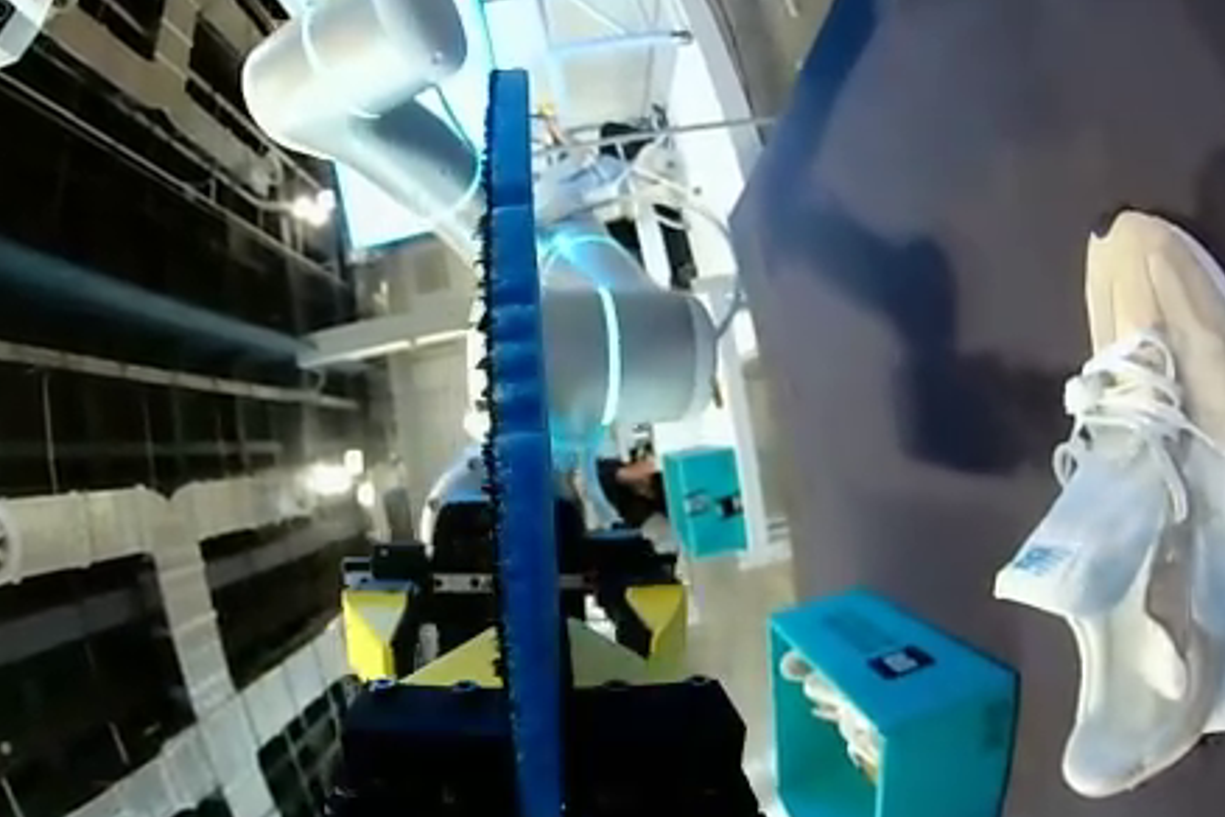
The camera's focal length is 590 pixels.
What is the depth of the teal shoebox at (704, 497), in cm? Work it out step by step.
True size: about 30.3 cm
Edge pixels: (697, 448), (713, 556)
Apparent size = sqrt((713 - 697)^2 + (556 - 448)^2) = 109 px
Distance = focal length * true size / apparent size = 590 * 30.3 / 109 = 164.0 cm
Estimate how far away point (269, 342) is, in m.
6.158
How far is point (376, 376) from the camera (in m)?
7.594
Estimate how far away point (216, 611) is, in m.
5.208
